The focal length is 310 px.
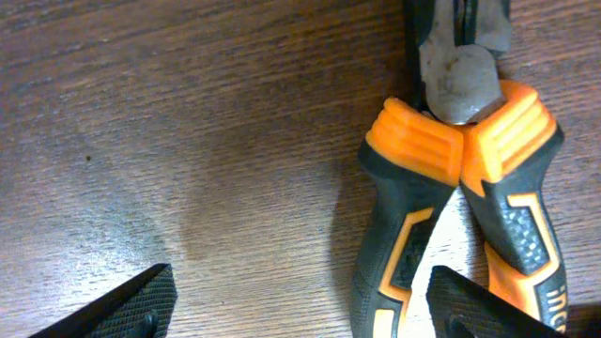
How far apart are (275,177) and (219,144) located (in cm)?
1.9

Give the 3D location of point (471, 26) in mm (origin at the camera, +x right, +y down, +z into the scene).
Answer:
(33, -27, 57)

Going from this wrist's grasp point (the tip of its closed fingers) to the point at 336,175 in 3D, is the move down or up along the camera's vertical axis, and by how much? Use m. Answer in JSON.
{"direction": "up", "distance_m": 0.033}

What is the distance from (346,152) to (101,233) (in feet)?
0.27

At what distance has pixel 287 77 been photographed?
77 millimetres

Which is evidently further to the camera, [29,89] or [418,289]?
[418,289]

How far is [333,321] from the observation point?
0.12 m

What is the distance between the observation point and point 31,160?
3.43 inches

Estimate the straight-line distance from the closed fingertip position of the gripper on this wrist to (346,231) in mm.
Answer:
22

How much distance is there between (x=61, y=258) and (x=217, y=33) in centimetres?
9.4

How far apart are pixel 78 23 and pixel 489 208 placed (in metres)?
0.11

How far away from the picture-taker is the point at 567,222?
0.316ft

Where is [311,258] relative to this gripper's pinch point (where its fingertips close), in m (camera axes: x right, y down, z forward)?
(0.005, -0.004, 0.008)

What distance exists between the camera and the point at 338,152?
0.09 meters

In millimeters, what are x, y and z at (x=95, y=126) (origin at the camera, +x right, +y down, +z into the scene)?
(-55, -11, 83)

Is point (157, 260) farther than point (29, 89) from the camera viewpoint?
Yes

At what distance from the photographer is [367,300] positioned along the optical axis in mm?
86

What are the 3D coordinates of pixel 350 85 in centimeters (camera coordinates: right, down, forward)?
(1.4, -2.1, 7.8)

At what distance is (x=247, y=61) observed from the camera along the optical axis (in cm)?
7.5

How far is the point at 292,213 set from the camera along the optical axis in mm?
95

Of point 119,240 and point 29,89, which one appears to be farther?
point 119,240

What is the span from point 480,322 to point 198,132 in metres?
0.08

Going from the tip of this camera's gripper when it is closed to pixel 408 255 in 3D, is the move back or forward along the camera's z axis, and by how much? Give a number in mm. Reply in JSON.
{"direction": "back", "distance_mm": 18}

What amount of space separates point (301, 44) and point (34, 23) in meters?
0.06

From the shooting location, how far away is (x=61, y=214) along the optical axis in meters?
0.10
